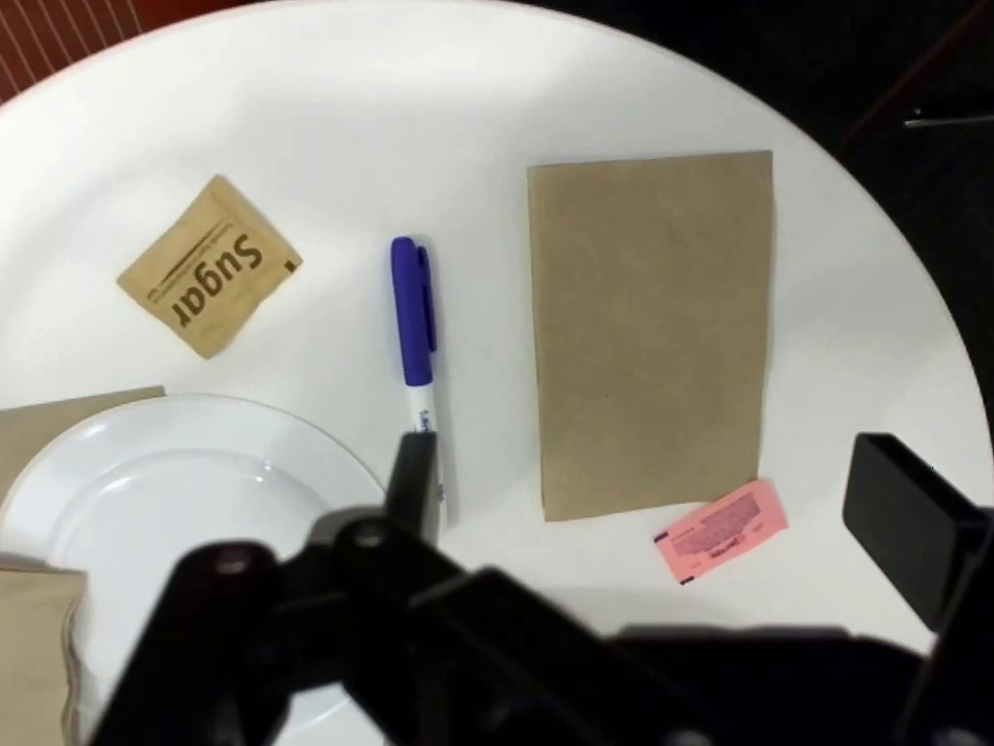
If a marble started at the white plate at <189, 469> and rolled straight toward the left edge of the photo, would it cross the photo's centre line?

no

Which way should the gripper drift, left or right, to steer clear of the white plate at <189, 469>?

right

